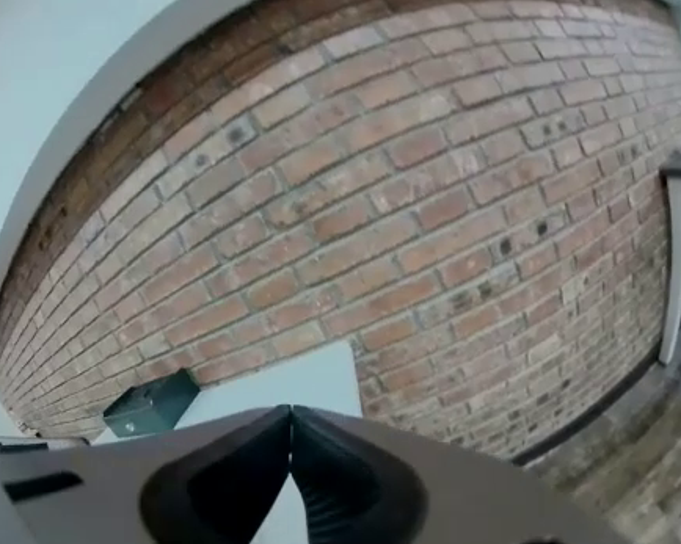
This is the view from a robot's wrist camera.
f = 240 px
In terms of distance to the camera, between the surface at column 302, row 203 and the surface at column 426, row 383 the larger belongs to the surface at column 426, row 383.
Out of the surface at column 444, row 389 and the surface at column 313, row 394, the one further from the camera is the surface at column 444, row 389.
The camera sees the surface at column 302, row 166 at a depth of 418 millimetres.
